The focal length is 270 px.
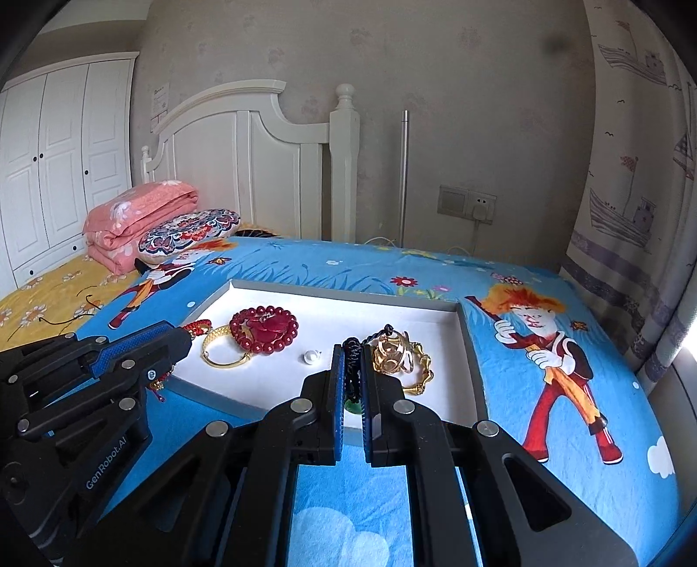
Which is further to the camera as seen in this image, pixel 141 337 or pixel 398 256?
pixel 398 256

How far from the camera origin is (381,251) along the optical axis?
49.9cm

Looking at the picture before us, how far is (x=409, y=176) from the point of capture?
2.509 feet

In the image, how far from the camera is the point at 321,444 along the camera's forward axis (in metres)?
0.066

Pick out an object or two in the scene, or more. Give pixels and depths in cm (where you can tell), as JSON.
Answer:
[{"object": "red bead bracelet", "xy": [264, 327]}, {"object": "dark braided cord", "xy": [352, 371]}, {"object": "green pendant", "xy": [353, 408]}, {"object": "gold bangle", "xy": [220, 349]}, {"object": "shallow white tray", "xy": [436, 314], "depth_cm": 30.1}]

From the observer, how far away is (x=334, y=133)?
72.7 cm

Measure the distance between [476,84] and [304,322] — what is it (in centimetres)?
79.5

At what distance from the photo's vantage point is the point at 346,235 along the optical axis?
874 mm

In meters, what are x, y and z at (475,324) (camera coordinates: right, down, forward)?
(0.156, 0.045, 0.310)

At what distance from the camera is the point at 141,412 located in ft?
0.221

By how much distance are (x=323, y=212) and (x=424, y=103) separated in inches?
19.66

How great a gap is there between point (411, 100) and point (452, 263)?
547 millimetres

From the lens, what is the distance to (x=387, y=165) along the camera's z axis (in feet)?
2.553

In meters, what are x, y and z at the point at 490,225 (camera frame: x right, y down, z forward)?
(0.422, -0.190, 0.719)

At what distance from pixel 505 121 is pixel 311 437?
84.9cm

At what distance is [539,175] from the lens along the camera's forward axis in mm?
585

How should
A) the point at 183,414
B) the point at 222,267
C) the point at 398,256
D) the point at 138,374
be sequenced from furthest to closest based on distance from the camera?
the point at 398,256 → the point at 222,267 → the point at 183,414 → the point at 138,374

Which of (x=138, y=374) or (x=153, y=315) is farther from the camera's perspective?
(x=153, y=315)
